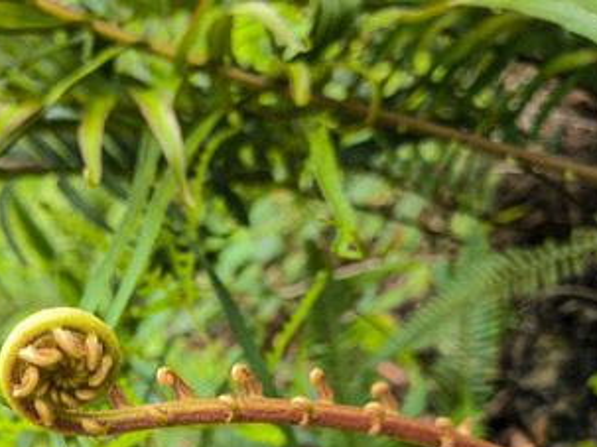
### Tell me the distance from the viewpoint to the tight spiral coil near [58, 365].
Depth: 9.2 in.

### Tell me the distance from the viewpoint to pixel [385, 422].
Depth: 10.7 in.

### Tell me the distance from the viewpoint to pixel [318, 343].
Depth: 16.6 in.

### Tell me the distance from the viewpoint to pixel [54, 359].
Depth: 9.1 in.

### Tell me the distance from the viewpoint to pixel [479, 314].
Depth: 16.8 in.

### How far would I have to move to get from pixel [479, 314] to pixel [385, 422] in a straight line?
Just about 6.8 in.

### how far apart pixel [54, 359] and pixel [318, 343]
My estimate is 8.2 in.

